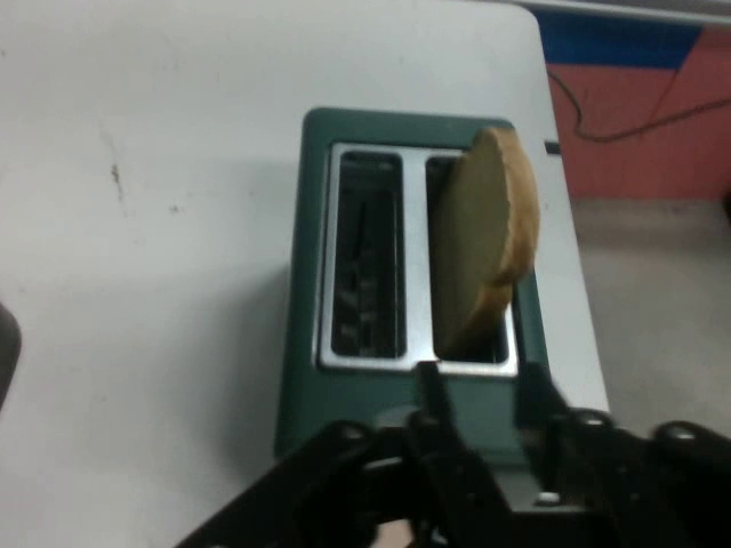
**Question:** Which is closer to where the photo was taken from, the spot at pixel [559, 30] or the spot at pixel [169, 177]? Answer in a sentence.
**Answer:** The spot at pixel [169, 177] is nearer the lens.

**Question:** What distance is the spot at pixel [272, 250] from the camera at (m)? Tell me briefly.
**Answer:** Estimated at 0.535 m.

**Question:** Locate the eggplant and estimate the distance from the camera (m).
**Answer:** I don't see the eggplant anywhere in the frame.

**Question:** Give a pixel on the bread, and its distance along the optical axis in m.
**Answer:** [487, 241], 0.325 m

